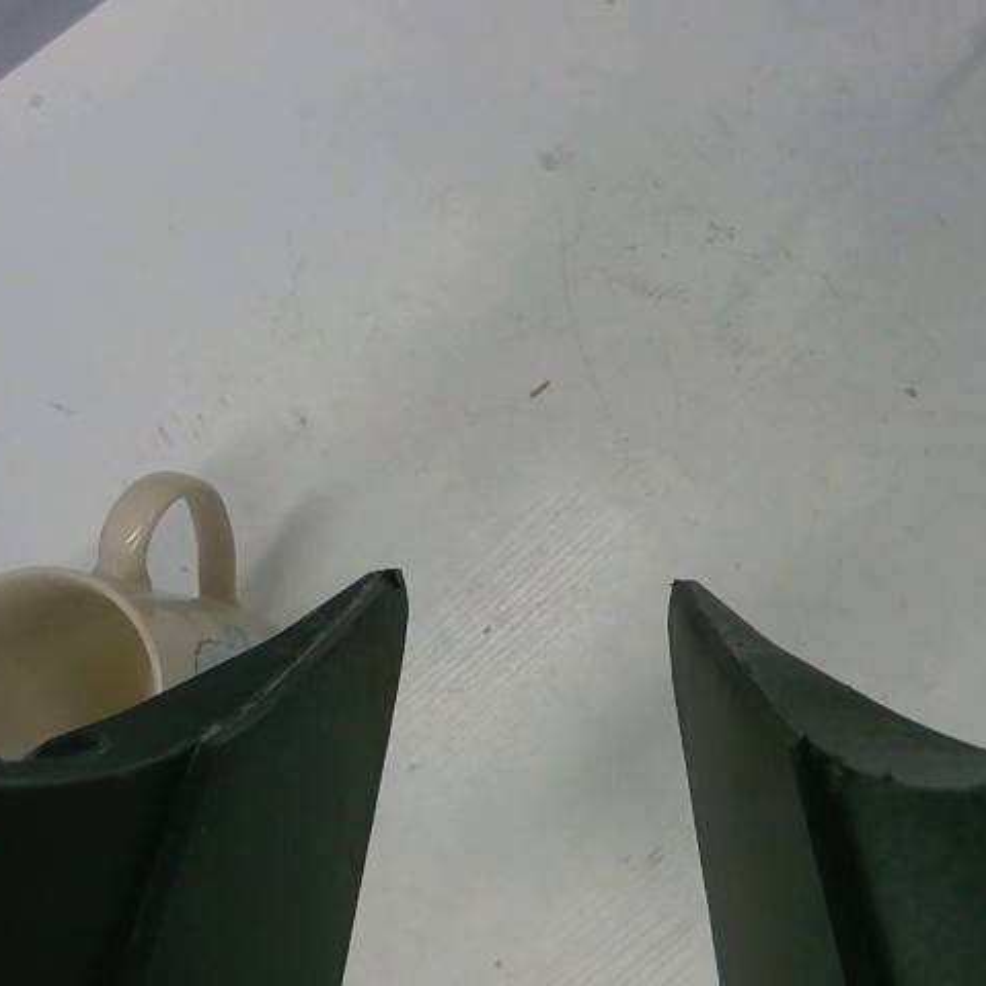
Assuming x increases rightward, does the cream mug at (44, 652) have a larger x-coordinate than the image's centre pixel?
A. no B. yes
A.
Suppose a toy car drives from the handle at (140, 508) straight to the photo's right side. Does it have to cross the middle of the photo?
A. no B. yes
B.
